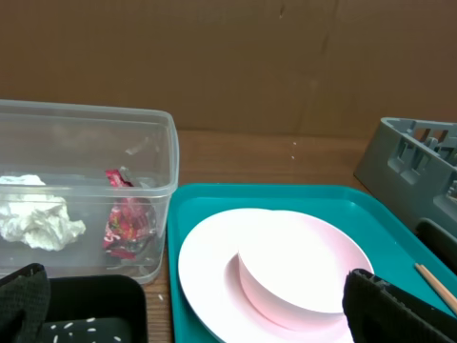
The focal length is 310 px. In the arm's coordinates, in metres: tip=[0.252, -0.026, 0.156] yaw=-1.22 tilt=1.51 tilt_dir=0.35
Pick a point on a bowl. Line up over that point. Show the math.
Bowl: at (299, 256)
Where the gripper would land: below the image
Offset right in the image ≈ 0.124 m
Offset up in the image ≈ 0.169 m
Image right, in the arm's axes = (cos(yaw), sin(yaw)) = (cos(-1.22), sin(-1.22)) = (0.344, -0.939)
Image up, in the arm's axes = (-sin(yaw), cos(yaw)) = (0.939, 0.344)
Move = offset right × image right + offset up × image up = 0.124 × (0.344, -0.939) + 0.169 × (0.939, 0.344) = (0.201, -0.058) m
Target = tip + move = (0.252, -0.026) + (0.201, -0.058) = (0.453, -0.084) m
Distance to move = √(0.201² + (-0.058)²) = 0.209 m
Lined up already (within 0.02 m)? 0.209 ≥ 0.02, so no
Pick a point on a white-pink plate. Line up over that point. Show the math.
White-pink plate: at (236, 323)
Where the gripper would land: below the image
Offset right in the image ≈ 0.051 m
Offset up in the image ≈ 0.094 m
Image right, in the arm's axes = (cos(yaw), sin(yaw)) = (cos(-1.22), sin(-1.22)) = (0.344, -0.939)
Image up, in the arm's axes = (-sin(yaw), cos(yaw)) = (0.939, 0.344)
Move = offset right × image right + offset up × image up = 0.051 × (0.344, -0.939) + 0.094 × (0.939, 0.344) = (0.106, -0.016) m
Target = tip + move = (0.252, -0.026) + (0.106, -0.016) = (0.358, -0.042) m
Distance to move = √(0.106² + (-0.016)²) = 0.107 m
Lined up already (within 0.02 m)? 0.107 ≥ 0.02, so no
